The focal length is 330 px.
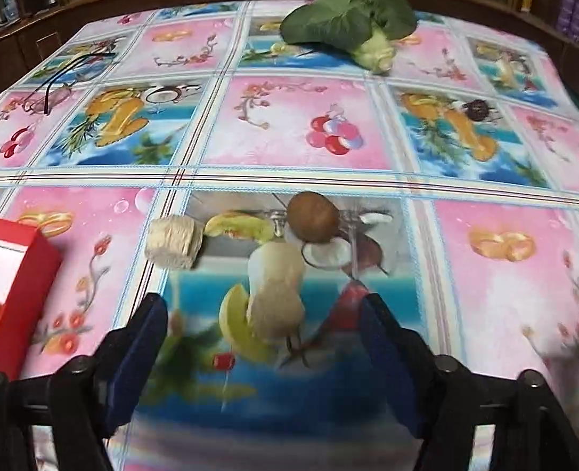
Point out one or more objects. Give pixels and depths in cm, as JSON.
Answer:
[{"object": "pale ridged block", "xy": [174, 244], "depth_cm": 14.1}, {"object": "pale cut chunk", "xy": [275, 293], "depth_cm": 14.5}, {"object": "leafy green vegetable", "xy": [349, 24], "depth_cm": 26.4}, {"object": "red box", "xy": [27, 271], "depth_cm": 12.1}, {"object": "desk", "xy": [294, 128], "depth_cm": 22.5}, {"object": "round brown fruit", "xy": [312, 217], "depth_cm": 15.2}]

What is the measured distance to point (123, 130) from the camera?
224mm

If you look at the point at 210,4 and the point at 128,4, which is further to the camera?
the point at 128,4

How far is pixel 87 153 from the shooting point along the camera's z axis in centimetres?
20.9

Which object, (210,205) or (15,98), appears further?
(15,98)

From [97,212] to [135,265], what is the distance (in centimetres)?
5.1

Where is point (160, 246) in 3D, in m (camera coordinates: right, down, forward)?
(-0.058, 0.006, 0.139)

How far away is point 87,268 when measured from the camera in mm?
152

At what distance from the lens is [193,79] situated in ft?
0.894

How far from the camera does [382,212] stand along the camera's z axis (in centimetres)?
17.9

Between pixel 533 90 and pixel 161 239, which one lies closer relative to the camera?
pixel 161 239

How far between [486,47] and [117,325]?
1.644 feet

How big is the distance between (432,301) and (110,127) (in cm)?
25.7

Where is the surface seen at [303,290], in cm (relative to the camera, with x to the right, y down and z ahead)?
(0.7, 2.5, 15.1)

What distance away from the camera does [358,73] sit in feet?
0.937

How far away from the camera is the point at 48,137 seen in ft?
0.736

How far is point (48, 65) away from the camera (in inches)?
12.30

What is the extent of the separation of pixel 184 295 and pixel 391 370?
3.92 inches
